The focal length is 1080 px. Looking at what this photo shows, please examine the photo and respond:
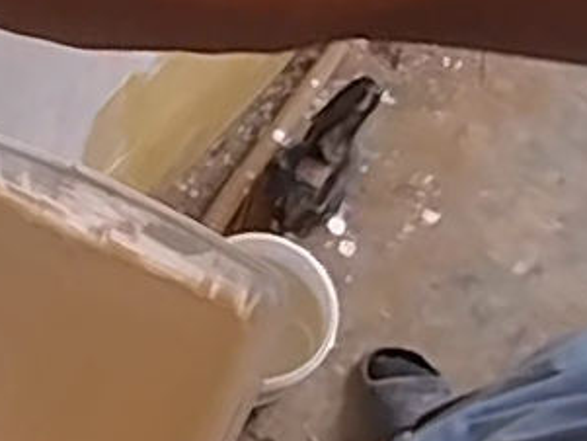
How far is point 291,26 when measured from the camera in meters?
0.34

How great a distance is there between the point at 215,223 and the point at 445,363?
0.35m

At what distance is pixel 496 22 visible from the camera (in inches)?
14.80

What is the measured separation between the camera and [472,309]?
4.794ft

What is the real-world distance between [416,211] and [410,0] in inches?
44.50

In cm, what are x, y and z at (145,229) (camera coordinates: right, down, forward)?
(-5.8, 0.3, 42.2)

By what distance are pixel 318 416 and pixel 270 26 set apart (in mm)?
1089

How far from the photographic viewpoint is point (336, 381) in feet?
4.59

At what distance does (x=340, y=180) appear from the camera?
56.79 inches

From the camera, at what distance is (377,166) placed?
145.8 centimetres

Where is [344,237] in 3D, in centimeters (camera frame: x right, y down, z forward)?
(6.5, 2.2, 146.0)

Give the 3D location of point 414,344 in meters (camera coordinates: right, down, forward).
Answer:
(0.152, 0.159, 1.431)

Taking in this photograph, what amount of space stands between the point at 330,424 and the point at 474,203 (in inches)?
13.88

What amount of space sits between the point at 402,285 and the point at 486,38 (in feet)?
3.56

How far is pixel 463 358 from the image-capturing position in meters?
1.44

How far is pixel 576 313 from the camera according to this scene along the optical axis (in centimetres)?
147.0

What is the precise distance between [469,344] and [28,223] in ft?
3.52

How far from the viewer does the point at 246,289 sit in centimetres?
42.8
